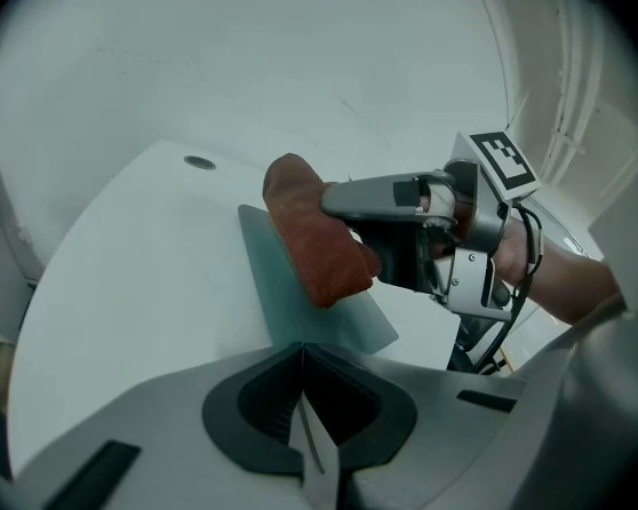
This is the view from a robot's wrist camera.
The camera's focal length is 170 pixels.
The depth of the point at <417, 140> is 662 millimetres.
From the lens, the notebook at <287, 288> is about 164 millimetres away.
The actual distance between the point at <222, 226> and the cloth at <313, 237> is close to 120 millimetres.
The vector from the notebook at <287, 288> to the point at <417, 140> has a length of 892 millimetres.
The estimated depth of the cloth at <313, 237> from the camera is 139 millimetres.
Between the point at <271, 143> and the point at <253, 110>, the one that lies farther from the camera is the point at <271, 143>.
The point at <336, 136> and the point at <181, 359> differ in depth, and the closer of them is the point at <181, 359>.
